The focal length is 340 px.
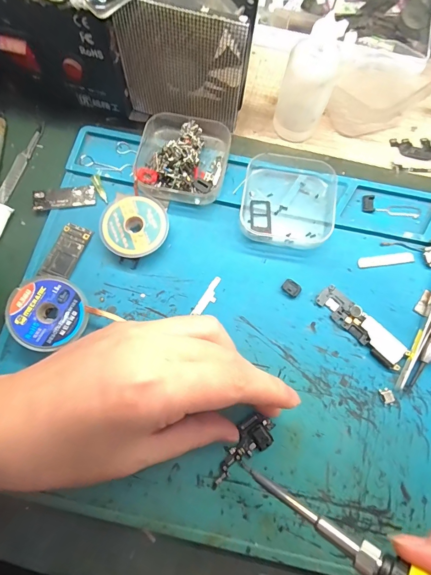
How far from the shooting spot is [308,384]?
0.696ft

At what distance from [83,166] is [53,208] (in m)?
0.040

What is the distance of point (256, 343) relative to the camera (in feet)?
0.719

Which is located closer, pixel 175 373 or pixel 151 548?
pixel 175 373

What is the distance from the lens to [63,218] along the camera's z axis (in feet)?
0.781

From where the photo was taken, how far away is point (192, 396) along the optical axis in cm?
14.4

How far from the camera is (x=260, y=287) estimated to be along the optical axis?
229 mm

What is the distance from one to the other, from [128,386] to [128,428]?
19mm

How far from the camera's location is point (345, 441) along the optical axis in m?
0.203

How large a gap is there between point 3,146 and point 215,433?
0.257 m

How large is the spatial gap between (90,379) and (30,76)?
22.5cm

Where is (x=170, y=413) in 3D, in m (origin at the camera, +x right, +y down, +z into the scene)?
(-0.019, 0.053, 0.142)

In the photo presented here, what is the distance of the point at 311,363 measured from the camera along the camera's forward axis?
0.215 metres

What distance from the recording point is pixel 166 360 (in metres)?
0.151

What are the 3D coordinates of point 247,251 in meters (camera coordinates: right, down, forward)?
(0.023, -0.025, 0.236)

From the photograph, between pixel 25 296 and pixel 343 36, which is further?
pixel 343 36

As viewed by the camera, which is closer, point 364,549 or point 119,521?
point 364,549

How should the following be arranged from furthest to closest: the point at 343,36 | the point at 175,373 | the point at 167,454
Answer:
the point at 343,36 > the point at 167,454 > the point at 175,373

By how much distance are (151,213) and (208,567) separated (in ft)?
0.698

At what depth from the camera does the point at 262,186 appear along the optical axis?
24.5 centimetres

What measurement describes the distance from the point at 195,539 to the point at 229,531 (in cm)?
2.0

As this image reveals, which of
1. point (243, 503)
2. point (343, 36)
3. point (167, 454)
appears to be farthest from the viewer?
point (343, 36)

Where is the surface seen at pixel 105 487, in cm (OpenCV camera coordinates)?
(-6.4, 11.5, 19.4)
